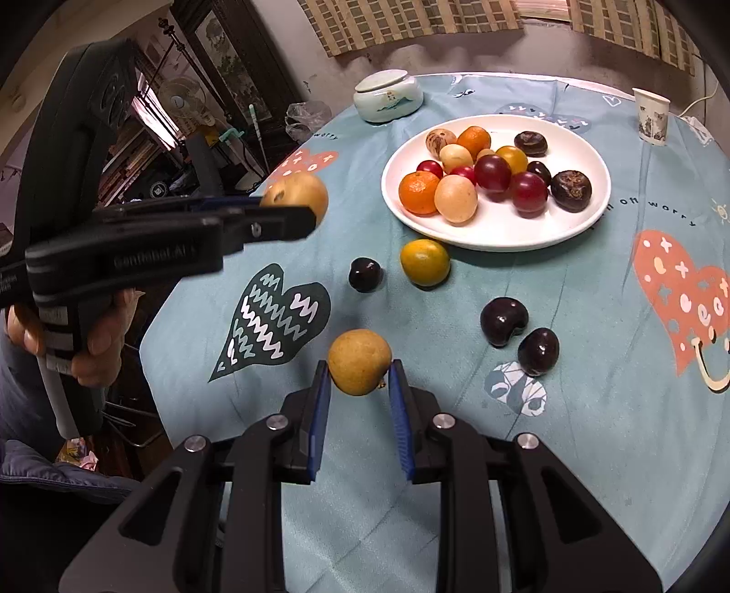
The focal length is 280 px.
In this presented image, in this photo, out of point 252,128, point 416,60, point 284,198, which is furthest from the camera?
point 252,128

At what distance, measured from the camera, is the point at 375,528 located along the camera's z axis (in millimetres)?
142

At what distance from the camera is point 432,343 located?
20.6 centimetres

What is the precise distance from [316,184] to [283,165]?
1.361 ft

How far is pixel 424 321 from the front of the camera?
21.8 centimetres

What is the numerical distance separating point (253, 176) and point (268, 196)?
7.703 ft

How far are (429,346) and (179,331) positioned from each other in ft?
1.16

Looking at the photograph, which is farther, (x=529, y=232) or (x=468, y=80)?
(x=468, y=80)

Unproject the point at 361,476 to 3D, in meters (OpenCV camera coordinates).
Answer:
(0.000, 0.125, 0.168)

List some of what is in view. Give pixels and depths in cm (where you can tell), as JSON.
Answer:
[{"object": "tan fruit", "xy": [299, 189], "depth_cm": 14.6}, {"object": "plate", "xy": [588, 151]}, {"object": "small yellow-brown fruit", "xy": [360, 360], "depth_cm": 10.9}, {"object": "yellow-green citrus", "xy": [424, 262], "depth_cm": 21.5}]

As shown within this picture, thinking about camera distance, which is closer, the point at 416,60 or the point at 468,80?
the point at 468,80

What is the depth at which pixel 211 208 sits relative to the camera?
0.479ft

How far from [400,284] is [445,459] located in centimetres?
18.8

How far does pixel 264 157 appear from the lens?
1.56m

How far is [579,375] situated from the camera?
0.480 ft

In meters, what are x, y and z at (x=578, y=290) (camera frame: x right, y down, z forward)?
(0.171, -0.006, 0.174)

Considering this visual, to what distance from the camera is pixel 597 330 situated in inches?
6.04

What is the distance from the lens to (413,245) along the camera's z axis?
0.22m
